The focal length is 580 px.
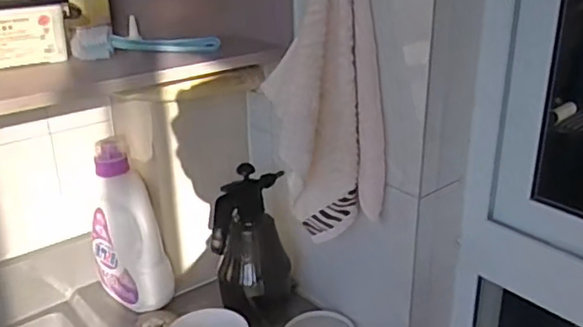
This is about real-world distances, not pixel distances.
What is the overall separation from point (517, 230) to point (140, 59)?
63.6 cm

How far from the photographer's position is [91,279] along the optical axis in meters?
1.208

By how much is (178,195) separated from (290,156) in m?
0.352

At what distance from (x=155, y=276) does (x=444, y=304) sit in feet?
1.674

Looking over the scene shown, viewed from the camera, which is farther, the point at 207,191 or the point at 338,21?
the point at 207,191

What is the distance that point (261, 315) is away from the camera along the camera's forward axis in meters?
1.045

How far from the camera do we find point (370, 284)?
978mm

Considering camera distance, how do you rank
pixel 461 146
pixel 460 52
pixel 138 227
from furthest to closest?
pixel 138 227 > pixel 461 146 > pixel 460 52

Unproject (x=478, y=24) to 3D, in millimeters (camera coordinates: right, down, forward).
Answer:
(262, -194, 796)

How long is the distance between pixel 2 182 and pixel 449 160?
2.613 ft

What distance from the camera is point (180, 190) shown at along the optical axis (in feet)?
3.589

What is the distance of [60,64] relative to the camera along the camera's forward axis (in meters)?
0.882

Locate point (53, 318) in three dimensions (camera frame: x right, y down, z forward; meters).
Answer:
(-0.455, 0.297, 1.139)

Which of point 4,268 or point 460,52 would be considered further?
point 4,268

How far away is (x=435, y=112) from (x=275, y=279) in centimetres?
44.8

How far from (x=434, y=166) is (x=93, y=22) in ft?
2.023

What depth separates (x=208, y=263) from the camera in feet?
3.621

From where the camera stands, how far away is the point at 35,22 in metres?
0.842

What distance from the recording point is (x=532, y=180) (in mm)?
849

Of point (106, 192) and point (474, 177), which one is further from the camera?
point (106, 192)

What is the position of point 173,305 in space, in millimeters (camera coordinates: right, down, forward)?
(-217, 262, 1086)

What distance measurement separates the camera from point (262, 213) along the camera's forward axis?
3.314 feet

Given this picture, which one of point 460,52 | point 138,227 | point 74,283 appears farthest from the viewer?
point 74,283
